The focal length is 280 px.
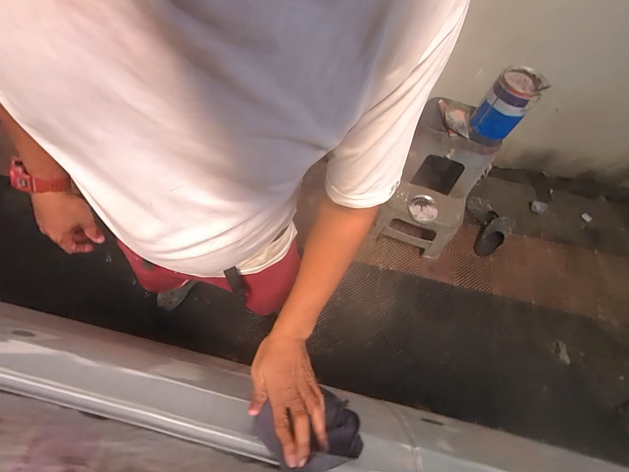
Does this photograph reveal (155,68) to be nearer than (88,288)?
Yes

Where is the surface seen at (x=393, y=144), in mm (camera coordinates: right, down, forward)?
(88, -101, 306)

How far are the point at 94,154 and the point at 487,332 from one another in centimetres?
164.4

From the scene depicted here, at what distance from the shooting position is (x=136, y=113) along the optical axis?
20.7cm

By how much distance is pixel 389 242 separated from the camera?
59.46 inches

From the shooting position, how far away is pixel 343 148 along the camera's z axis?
0.312 meters

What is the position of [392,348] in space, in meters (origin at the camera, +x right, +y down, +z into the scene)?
(0.375, 0.542, 1.323)

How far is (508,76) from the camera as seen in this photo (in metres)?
0.974

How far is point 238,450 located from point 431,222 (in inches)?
47.30

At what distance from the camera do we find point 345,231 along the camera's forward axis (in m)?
0.410

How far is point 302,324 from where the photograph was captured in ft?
1.475

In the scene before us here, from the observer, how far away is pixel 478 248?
153.1 cm

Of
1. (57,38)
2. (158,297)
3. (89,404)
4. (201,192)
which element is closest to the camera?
(57,38)

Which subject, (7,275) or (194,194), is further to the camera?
(7,275)

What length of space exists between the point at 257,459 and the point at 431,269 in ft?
4.431

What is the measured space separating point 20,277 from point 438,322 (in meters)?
2.141

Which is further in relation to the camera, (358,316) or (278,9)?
(358,316)

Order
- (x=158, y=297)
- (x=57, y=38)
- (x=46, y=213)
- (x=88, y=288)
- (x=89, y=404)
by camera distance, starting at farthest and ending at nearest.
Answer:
(x=88, y=288) > (x=158, y=297) > (x=46, y=213) > (x=89, y=404) > (x=57, y=38)

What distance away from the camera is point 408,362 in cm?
130.4

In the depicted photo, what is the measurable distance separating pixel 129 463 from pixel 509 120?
1.352 metres

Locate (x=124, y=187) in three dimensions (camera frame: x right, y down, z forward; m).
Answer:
(-0.189, -0.048, 0.273)

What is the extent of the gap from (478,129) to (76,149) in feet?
4.172

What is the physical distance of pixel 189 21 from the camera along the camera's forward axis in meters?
0.163
